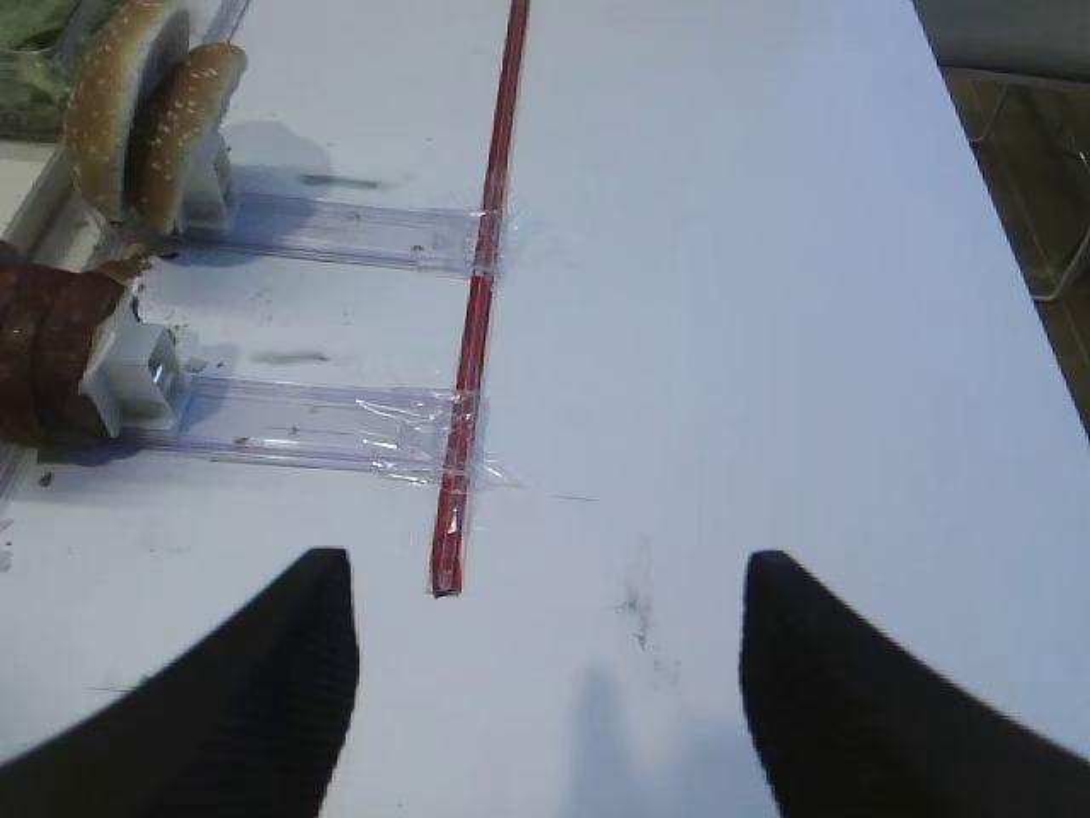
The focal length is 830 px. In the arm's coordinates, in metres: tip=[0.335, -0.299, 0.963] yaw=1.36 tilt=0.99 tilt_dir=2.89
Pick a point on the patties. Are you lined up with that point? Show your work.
Patties: at (45, 351)
Where the gripper would land, going straight down: (511, 805)
Error right in the image ~ -0.157 m
Error up in the image ~ 0.124 m
Image right, in the arm's axes = (cos(yaw), sin(yaw)) = (cos(1.36), sin(1.36)) = (0.209, 0.978)
Image up, in the arm's axes = (-sin(yaw), cos(yaw)) = (-0.978, 0.209)
Move = error right * image right + error up * image up = -0.157 * (0.209, 0.978) + 0.124 * (-0.978, 0.209) = (-0.154, -0.128) m
New position = tip + move = (0.335, -0.299) + (-0.154, -0.128) = (0.181, -0.427) m
Distance to move = sqrt((-0.154)**2 + (-0.128)**2) = 0.200 m
Lined up (within 0.02 m)? 0.200 >= 0.02, so no
